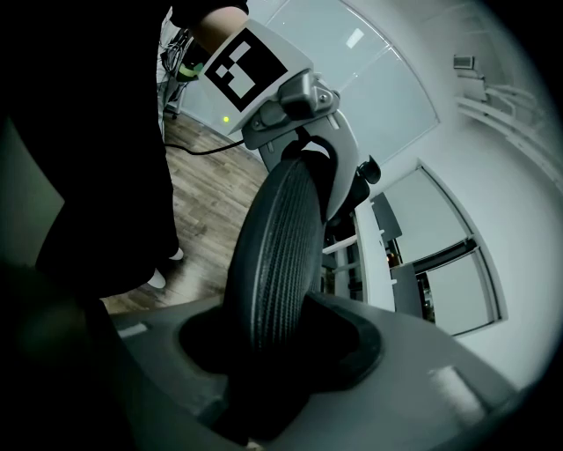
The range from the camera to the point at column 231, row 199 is 134.5 centimetres.
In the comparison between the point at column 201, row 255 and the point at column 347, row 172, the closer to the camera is the point at column 347, row 172.
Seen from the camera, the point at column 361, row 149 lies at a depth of 152.8 centimetres.
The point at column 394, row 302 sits 93.1 centimetres from the camera.
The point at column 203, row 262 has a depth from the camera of 100.7 centimetres.
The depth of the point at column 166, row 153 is 109.5 centimetres.
